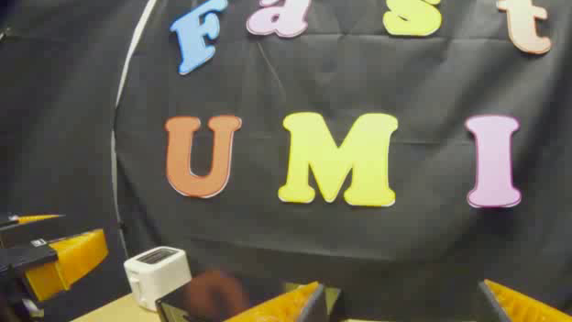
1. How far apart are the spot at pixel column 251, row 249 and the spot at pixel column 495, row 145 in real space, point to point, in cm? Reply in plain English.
distance from the spot at pixel column 251, row 249 to the spot at pixel column 495, row 145 is roughly 79 centimetres
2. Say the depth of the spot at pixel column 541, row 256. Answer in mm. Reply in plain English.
Measured from the camera, the spot at pixel column 541, row 256 is 561 millimetres away.
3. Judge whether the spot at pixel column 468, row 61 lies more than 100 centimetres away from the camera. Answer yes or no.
no
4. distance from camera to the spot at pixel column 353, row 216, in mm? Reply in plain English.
The spot at pixel column 353, row 216 appears at a camera distance of 805 millimetres.
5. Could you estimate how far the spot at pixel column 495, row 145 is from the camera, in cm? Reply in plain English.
The spot at pixel column 495, row 145 appears at a camera distance of 66 centimetres.
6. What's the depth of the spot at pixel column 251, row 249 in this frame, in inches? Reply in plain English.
The camera sees the spot at pixel column 251, row 249 at a depth of 34 inches.
